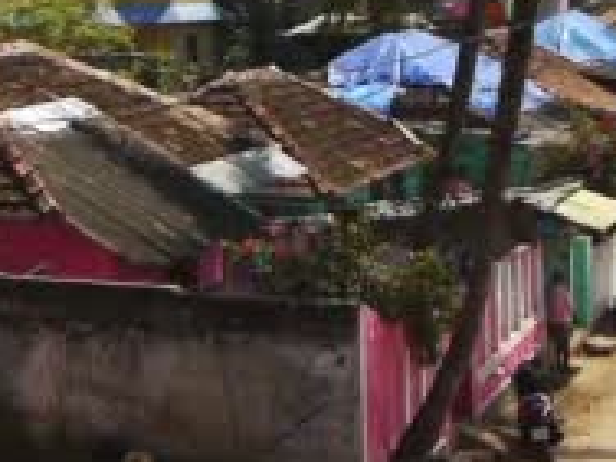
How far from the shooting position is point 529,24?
1403 cm

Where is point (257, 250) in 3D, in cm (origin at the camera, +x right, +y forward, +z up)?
(-43, 1467, -16)

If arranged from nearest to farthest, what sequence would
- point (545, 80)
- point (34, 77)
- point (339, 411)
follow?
point (339, 411) < point (34, 77) < point (545, 80)

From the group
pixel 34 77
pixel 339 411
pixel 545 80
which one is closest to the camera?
pixel 339 411

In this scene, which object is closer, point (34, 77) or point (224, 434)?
point (224, 434)

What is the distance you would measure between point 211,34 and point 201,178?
1101 inches

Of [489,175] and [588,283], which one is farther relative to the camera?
[588,283]

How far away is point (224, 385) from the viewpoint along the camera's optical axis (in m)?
13.4

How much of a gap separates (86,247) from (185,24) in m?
28.4

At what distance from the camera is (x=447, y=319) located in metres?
14.8

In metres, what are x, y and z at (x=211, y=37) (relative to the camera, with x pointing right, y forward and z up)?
(-2.53, 45.27, 5.06)

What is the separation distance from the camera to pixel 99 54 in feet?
112

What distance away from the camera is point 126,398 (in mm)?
13796

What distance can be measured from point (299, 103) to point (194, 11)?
2202cm

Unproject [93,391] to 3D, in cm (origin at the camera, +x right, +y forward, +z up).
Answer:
(-170, 1388, -127)

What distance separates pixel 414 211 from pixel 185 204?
9.12 feet

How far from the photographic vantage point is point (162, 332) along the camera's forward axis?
13562 millimetres

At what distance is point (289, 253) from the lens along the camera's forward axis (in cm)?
1421

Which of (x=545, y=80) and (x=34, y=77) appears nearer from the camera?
(x=34, y=77)

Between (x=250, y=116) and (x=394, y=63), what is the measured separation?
8681mm

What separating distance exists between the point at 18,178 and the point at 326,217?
310 cm

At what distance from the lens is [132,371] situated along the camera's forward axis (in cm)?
1371

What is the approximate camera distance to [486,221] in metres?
14.7
